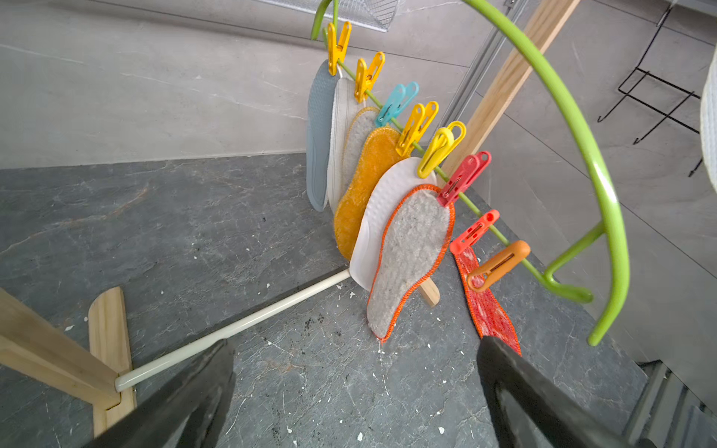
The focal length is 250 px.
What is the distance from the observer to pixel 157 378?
28.1 cm

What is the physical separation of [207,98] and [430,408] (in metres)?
0.594

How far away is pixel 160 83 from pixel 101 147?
0.151m

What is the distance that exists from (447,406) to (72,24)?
693mm

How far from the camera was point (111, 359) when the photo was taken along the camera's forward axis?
0.887 ft

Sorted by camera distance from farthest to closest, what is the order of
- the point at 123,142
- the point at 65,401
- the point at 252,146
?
the point at 252,146 > the point at 123,142 > the point at 65,401

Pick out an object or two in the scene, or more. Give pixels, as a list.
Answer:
- lime-green hanger (582, 147)

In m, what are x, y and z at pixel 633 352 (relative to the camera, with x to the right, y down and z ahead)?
(0.612, 0.289, 0.555)

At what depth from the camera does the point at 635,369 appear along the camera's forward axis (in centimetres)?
49.0

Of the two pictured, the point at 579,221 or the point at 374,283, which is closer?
the point at 374,283

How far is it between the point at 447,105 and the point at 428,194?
0.656 m

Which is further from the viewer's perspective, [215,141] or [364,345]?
[215,141]

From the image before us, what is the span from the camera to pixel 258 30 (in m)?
0.424

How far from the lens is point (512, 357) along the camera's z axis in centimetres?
7.7

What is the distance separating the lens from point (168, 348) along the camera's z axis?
300 millimetres

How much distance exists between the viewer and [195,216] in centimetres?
42.0

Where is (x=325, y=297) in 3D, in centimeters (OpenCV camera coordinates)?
(-5.2, 12.3, 39.7)

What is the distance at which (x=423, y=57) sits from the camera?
0.625 metres
